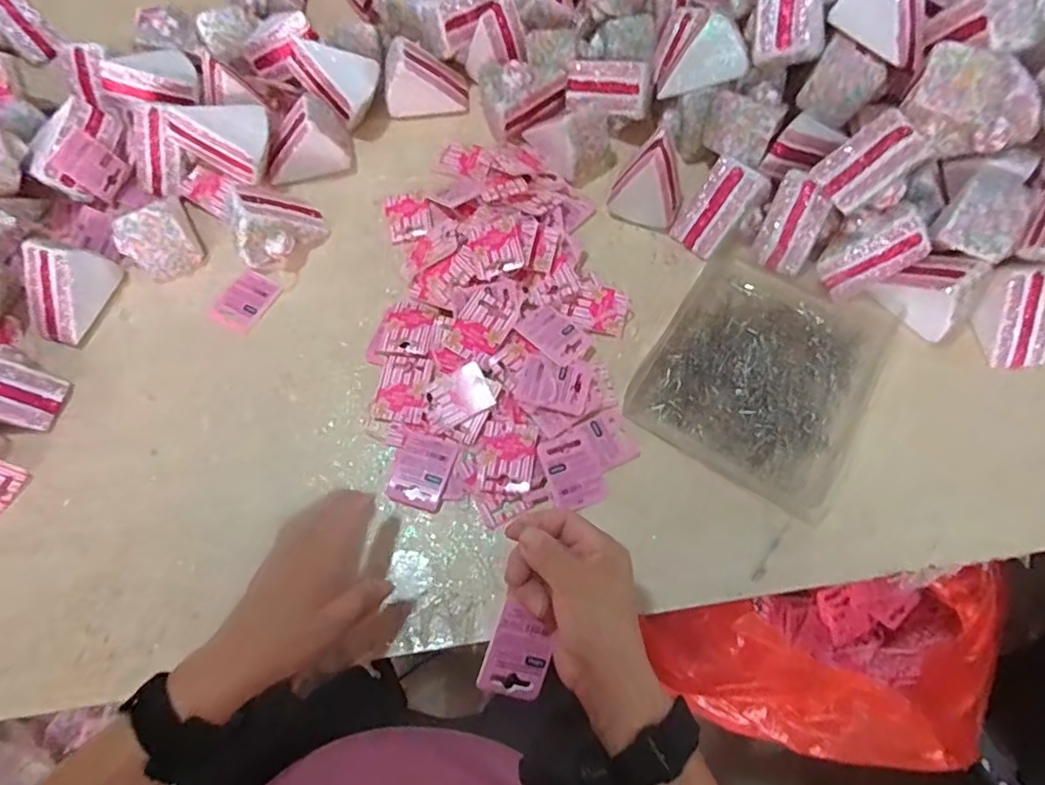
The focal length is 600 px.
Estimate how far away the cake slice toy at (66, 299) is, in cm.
57.1
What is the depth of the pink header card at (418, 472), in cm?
51.9
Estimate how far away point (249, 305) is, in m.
0.59
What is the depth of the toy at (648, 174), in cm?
58.8
